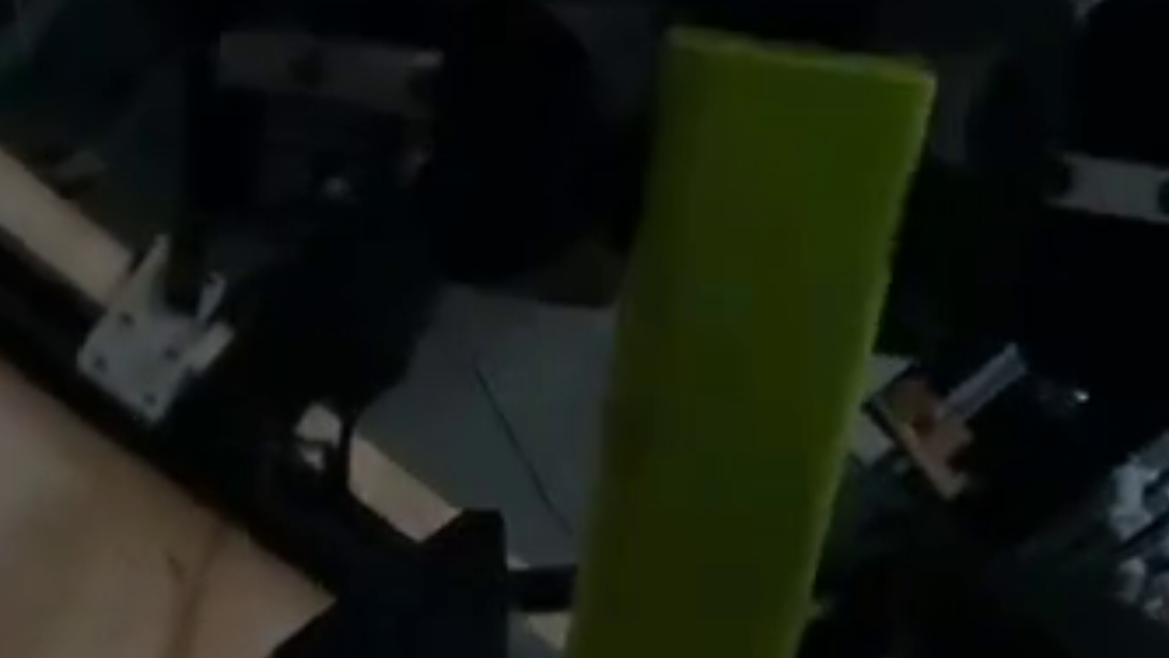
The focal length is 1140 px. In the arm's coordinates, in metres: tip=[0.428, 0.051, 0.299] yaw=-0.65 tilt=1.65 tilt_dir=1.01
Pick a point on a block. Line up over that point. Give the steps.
Block: pixel (743, 390)
Where the gripper would land: (696, 561)
Offset right in the image: about -0.008 m (measured in the arm's xy plane; from this camera angle, the point appears right of the landing spot)
Offset up in the image: about 0.005 m
Image right, in the arm's axes = (cos(yaw), sin(yaw)) = (cos(-0.65), sin(-0.65)) = (0.796, -0.605)
Image up, in the arm's axes = (-sin(yaw), cos(yaw)) = (0.605, 0.796)
Move = offset right * image right + offset up * image up = -0.008 * (0.796, -0.605) + 0.005 * (0.605, 0.796) = (-0.003, 0.009) m
New position = tip + move = (0.428, 0.051) + (-0.003, 0.009) = (0.425, 0.060) m
Distance to move = sqrt((-0.003)^2 + 0.009^2) = 0.009 m
Lined up to begin with (within 0.02 m)? 0.009 < 0.02, so yes
